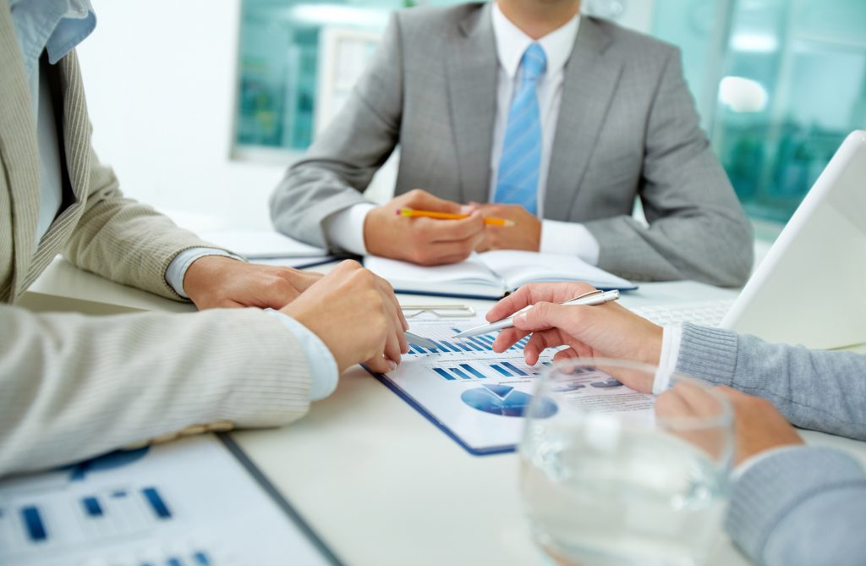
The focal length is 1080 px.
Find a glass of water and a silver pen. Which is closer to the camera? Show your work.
Glass of water: at (623, 466), depth ≈ 52.2 cm
Silver pen: at (510, 319), depth ≈ 82.9 cm
Depths: 52.2 < 82.9
Closer: glass of water
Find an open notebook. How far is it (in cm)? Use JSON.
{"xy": [491, 273], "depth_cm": 109.4}
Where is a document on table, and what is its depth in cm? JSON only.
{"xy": [488, 386], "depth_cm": 74.6}
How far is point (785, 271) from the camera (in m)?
0.81
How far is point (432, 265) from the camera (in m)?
1.11
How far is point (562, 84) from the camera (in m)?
1.45
